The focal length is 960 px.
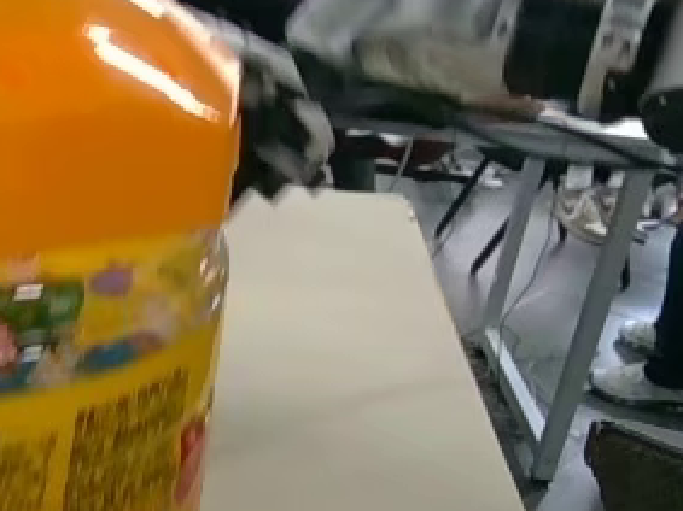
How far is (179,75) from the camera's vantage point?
0.470ft

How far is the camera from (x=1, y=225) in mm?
115

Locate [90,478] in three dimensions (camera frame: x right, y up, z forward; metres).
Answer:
(-0.037, -0.033, 0.135)

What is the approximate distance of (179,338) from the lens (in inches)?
5.64

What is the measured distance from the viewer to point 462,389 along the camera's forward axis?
545 mm

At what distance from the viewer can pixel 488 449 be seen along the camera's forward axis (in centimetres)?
48.4

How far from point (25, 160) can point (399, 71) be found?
34.1 centimetres

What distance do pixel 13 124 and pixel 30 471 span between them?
0.155ft

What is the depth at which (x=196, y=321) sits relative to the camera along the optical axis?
147 mm

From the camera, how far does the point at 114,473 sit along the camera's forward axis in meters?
0.138

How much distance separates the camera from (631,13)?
0.424 m

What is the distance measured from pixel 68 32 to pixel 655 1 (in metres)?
0.346

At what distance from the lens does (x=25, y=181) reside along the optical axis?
0.118 m

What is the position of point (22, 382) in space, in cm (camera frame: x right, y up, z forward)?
(-4.2, -1.7, 12.2)

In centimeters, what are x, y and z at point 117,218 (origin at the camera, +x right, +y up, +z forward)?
(-3.0, 0.5, 12.9)
